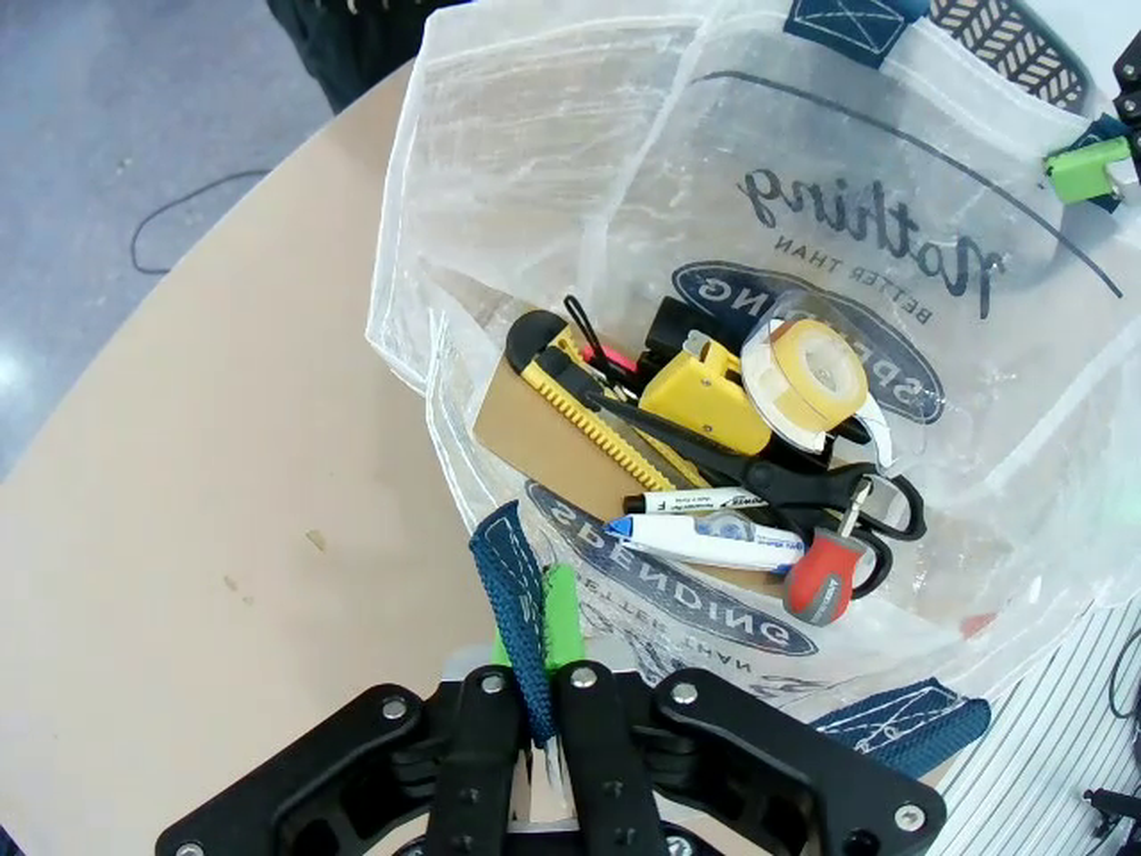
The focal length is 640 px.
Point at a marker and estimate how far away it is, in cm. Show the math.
Location: (722, 539)
Edges: (702, 562), (707, 518)
Apparent size = √((707 - 702)² + (562 - 518)²) = 44 px
Real size ≈ 1.6 cm
Distance from the camera = focal length × real size / apparent size = 640 × 1.6 / 44 = 23.3 cm
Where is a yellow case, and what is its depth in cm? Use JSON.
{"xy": [696, 393], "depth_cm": 20.3}
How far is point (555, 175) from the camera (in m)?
0.18
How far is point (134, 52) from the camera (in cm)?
131.0
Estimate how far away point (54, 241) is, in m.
1.22
